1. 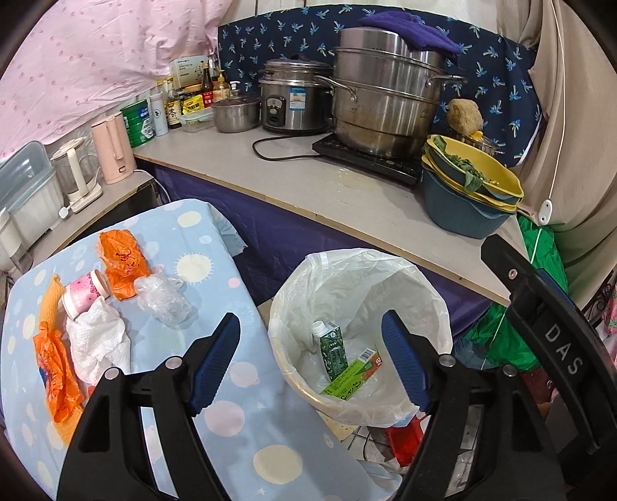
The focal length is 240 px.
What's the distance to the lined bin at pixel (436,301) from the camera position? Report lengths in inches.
around 12.2 inches
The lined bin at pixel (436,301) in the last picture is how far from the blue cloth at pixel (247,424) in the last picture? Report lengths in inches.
around 12.0 inches
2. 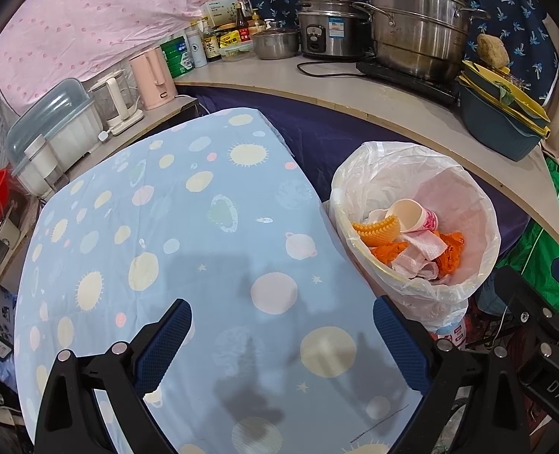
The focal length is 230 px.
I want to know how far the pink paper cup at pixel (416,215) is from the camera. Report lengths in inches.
around 12.3 inches
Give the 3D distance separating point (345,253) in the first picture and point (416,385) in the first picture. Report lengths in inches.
around 11.7 inches
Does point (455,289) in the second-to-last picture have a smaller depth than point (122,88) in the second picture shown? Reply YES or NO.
YES
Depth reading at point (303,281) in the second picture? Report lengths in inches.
around 9.3 inches
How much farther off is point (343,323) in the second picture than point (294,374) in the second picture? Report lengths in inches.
around 1.1 inches
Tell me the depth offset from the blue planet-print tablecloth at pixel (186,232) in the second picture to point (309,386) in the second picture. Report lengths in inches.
around -4.5 inches
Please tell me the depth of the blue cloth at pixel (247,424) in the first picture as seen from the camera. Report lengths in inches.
around 8.3 inches
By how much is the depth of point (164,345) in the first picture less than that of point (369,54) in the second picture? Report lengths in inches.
14.8 inches
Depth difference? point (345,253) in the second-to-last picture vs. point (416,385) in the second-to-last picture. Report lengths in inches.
around 11.6 inches
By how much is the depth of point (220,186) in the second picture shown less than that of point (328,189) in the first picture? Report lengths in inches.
6.1 inches
